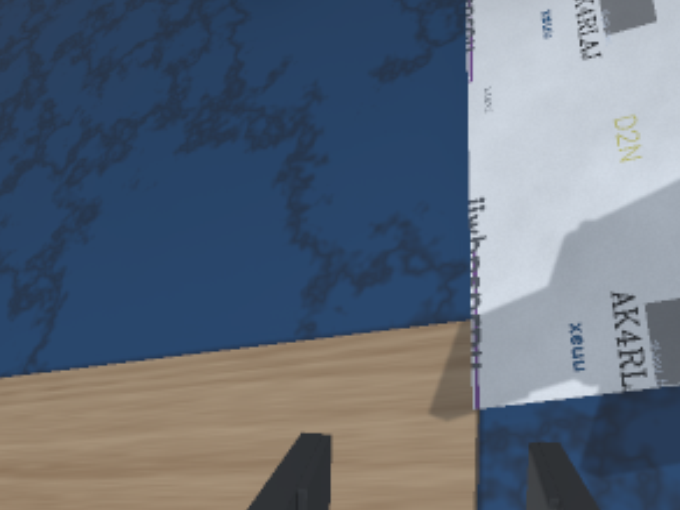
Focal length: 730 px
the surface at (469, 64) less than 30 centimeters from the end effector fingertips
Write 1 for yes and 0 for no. 1
